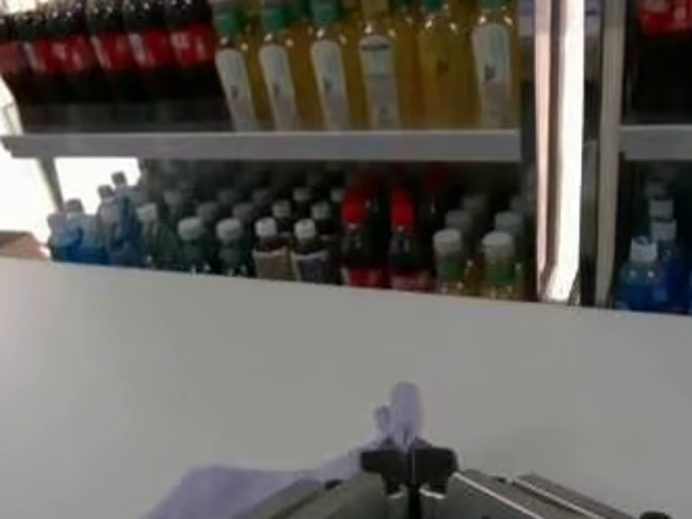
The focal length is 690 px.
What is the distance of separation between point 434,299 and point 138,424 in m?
0.152

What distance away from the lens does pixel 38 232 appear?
90.88 inches

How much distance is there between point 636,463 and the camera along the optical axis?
228 mm

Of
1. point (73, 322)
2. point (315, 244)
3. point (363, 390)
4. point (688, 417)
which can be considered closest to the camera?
point (688, 417)

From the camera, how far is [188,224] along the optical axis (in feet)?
3.693

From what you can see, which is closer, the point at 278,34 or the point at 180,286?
the point at 180,286

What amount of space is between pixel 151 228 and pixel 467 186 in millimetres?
518

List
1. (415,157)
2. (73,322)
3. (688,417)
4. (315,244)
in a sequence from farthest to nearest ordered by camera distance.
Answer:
(315,244), (415,157), (73,322), (688,417)

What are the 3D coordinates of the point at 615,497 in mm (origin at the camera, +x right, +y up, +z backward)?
(89, -78, -216)

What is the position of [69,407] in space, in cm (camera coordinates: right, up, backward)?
(-12.4, -6.7, -31.5)

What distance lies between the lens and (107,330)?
37.5 centimetres

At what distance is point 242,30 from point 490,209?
0.425 m

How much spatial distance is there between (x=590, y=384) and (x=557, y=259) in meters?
0.515

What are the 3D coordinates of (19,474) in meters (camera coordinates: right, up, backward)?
(-0.131, -0.086, -0.279)

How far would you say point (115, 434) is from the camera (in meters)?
0.291

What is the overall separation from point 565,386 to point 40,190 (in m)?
2.215

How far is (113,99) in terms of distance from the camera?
110.4cm

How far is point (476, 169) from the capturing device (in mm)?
1063

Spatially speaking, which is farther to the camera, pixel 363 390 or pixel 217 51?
pixel 217 51

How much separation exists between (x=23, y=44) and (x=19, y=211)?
133.5 cm

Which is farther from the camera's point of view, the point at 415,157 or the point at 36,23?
the point at 36,23

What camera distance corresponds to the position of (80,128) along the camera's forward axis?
3.773 feet

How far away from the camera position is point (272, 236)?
1050mm
